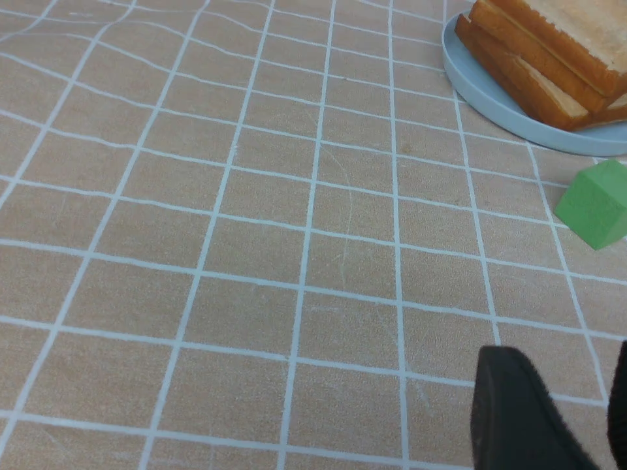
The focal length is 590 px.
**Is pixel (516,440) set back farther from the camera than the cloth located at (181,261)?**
No

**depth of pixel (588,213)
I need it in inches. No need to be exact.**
13 inches

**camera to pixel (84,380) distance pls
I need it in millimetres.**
235 millimetres

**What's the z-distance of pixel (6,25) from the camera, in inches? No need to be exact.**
16 inches

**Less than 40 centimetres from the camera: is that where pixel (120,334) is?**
Yes

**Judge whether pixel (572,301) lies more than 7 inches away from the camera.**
Yes

